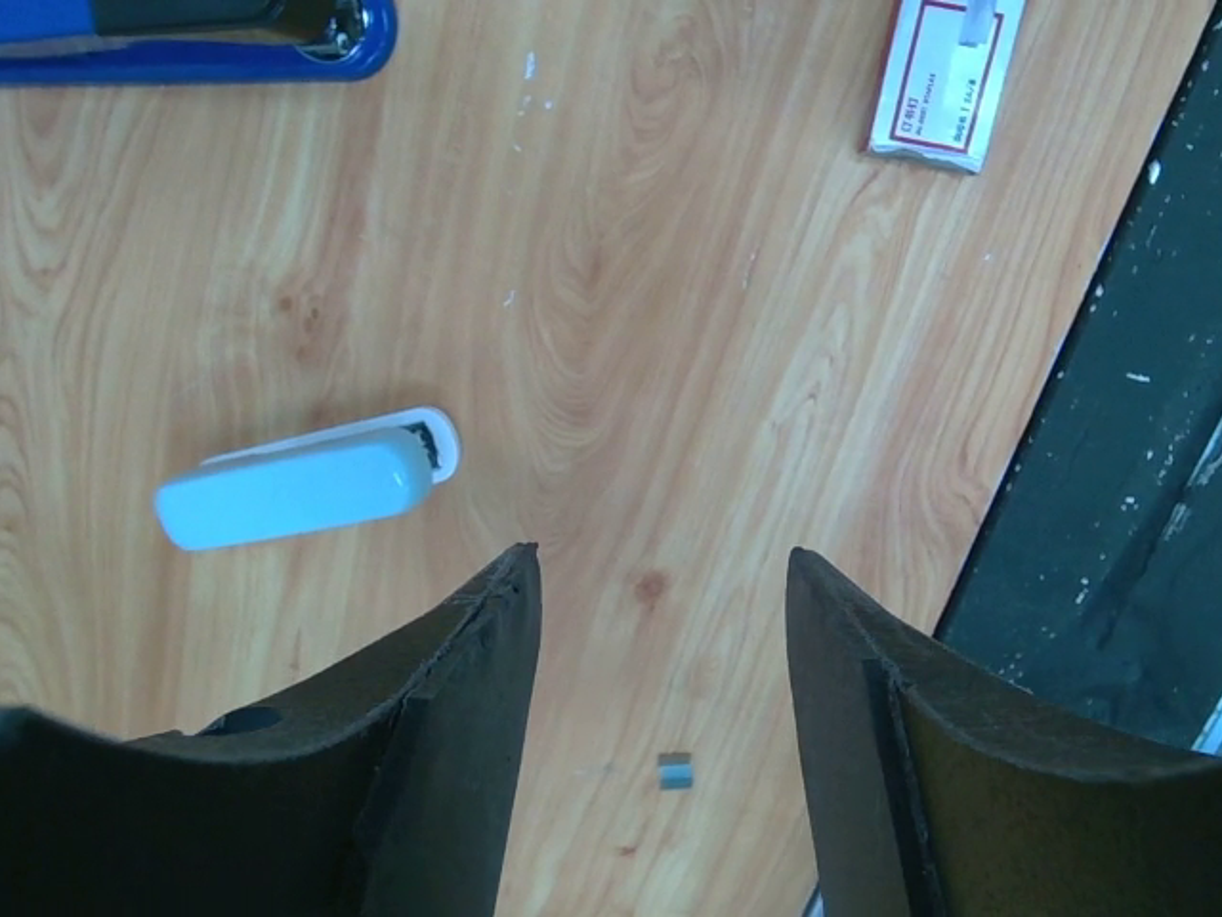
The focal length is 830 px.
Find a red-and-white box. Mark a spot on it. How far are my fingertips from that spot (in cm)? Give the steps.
Where the fingertips would meet: pixel (659, 563), depth ≈ 14.9 cm
Red-and-white box: pixel (942, 75), depth ≈ 26.5 cm
Forward = object depth - fingertip depth = 26.5 - 14.9 = 11.6 cm
Right of the fingertips ≈ 9.0 cm
Down from the fingertips ≈ -14.4 cm
Distance = sqrt(forward^2 + right^2 + down^2) = sqrt(11.6^2 + 9.0^2 + (-14.4)^2) = 20.6 cm
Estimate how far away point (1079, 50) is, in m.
0.27
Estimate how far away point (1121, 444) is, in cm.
30.8
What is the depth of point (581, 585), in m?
0.34
